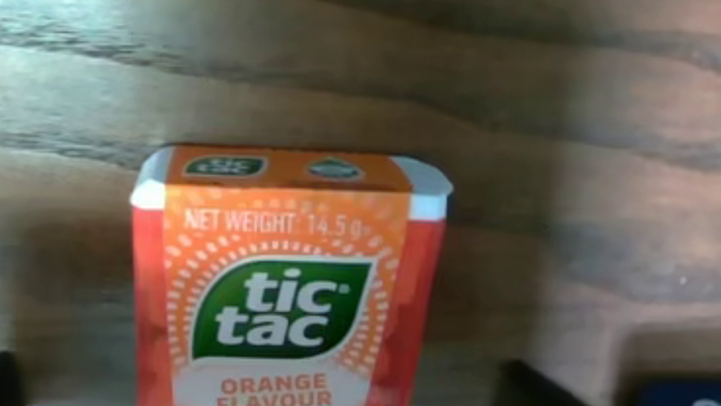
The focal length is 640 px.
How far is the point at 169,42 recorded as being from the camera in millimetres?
80

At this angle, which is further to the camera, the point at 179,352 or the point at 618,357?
the point at 618,357

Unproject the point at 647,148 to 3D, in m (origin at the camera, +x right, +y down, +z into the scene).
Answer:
(0.041, -0.008, 0.100)

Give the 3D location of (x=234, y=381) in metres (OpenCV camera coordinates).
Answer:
(-0.016, 0.023, 0.082)

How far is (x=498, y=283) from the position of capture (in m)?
0.10

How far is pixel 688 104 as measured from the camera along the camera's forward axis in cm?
9.9

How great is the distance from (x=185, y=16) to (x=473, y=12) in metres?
0.04

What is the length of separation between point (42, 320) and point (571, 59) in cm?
8.6

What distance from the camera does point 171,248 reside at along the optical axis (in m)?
0.07

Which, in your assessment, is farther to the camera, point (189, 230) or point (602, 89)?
point (602, 89)

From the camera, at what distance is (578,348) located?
4.39 inches

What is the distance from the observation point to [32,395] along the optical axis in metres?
0.10

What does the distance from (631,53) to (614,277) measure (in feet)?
0.11

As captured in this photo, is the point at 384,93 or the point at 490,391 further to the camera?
the point at 490,391

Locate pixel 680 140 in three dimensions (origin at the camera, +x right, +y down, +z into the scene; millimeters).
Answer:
(45, -9, 101)

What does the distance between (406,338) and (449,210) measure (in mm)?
21

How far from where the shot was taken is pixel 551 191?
0.10 m

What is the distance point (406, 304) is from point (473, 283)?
0.075 ft

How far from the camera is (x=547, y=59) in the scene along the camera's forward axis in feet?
0.30

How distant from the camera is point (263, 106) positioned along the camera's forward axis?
8.6 centimetres
